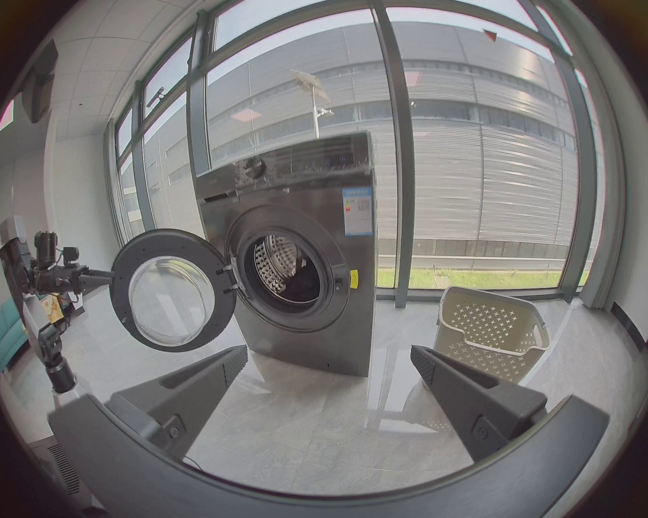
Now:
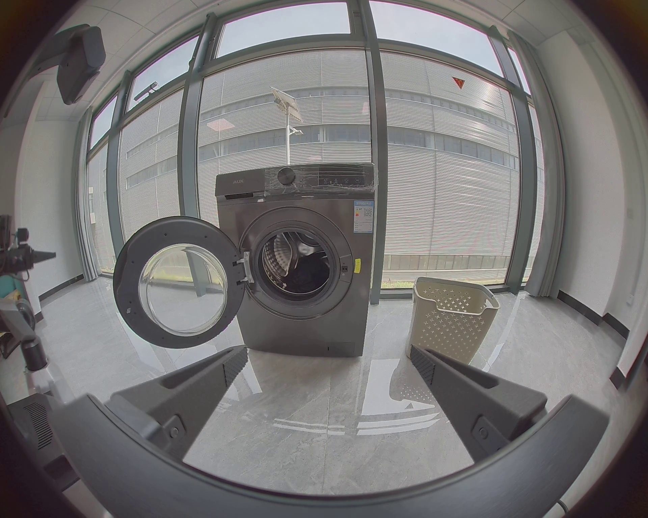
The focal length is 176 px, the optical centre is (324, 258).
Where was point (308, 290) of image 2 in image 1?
[305, 299]
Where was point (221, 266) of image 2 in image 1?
[205, 276]
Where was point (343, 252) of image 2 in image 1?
[334, 261]
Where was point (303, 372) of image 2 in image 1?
[300, 385]
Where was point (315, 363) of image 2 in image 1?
[315, 376]
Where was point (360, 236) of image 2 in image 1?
[355, 238]
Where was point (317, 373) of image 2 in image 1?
[314, 388]
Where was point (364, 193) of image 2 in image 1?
[356, 177]
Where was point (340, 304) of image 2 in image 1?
[337, 321]
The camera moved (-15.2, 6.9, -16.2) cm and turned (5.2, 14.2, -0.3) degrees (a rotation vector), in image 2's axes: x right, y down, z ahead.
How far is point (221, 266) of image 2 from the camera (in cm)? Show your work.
In image 1: (205, 276)
Lens distortion: too large to triangulate
Estimated depth ≈ 55.3 cm
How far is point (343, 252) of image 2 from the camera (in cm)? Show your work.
In image 1: (334, 261)
Lens distortion: small
With the camera's turn undone = (334, 261) rotated by (-5.2, -14.2, 0.3) degrees = (290, 277)
Shift in x = 290 − 343 = -53 px
Pixels from centre = 290 − 324 = -34 px
Depth = (focal length × move right − pixels from centre × move ahead) / shift = (176 × (-15.2) − (-34) × (-16.2)) / (-53) = (-2675.2 − 550.8) / (-53) = -3226 / (-53) = 60.9 cm
